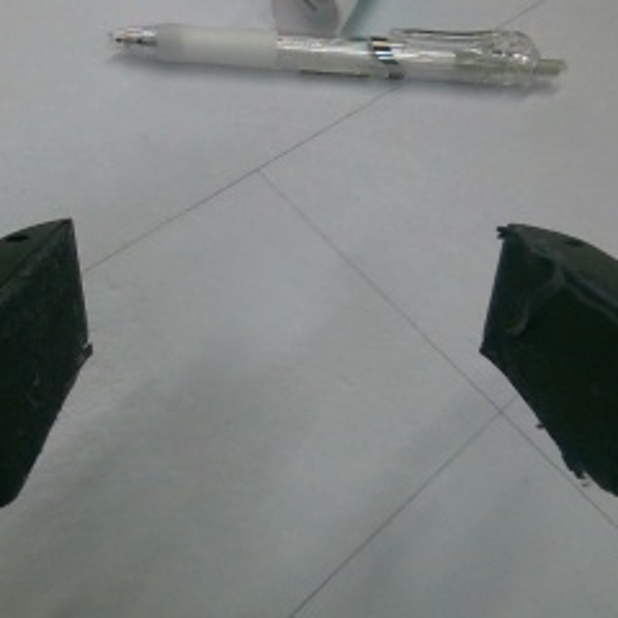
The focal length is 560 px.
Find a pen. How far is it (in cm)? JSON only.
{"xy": [487, 57], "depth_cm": 18.4}
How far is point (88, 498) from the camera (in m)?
0.12
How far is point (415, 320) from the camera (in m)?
0.14
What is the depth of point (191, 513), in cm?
11.9
